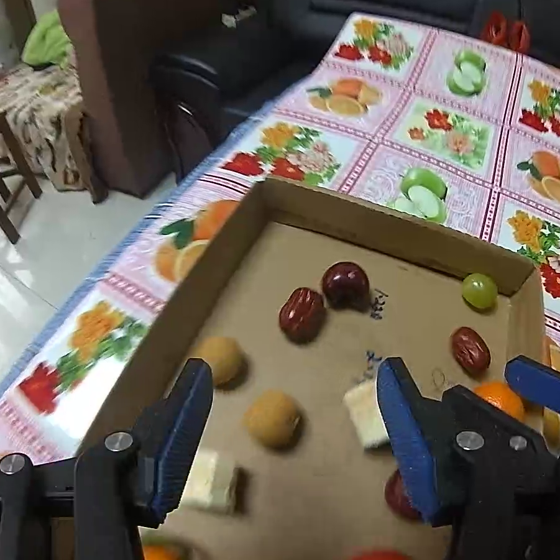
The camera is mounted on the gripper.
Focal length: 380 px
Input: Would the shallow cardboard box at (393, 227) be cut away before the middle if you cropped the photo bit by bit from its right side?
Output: yes
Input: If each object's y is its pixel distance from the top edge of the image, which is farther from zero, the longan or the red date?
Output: the longan
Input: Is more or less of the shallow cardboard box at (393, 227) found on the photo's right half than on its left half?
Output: more
